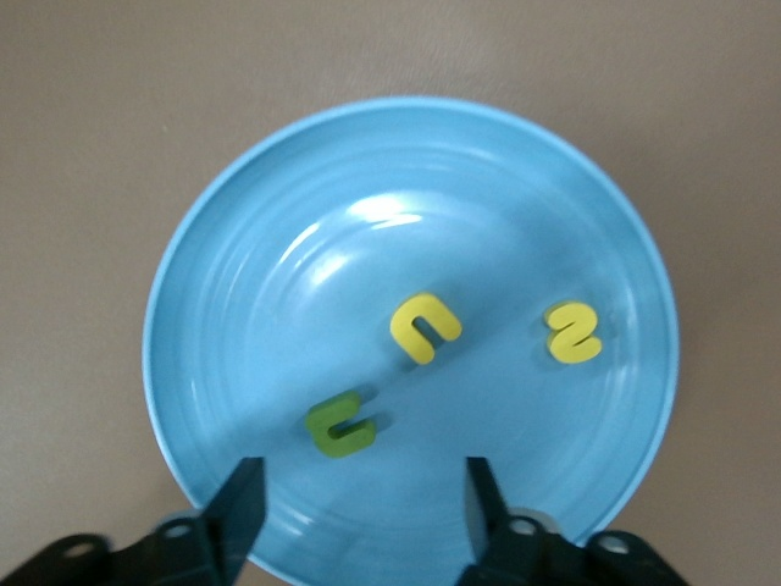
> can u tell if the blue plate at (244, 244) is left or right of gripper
left
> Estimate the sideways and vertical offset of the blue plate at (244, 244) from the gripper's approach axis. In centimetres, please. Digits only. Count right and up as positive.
[-4.6, 8.1]
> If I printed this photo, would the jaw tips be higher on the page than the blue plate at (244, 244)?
no
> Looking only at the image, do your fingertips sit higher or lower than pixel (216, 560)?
higher
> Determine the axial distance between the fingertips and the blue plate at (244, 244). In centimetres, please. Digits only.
2.1
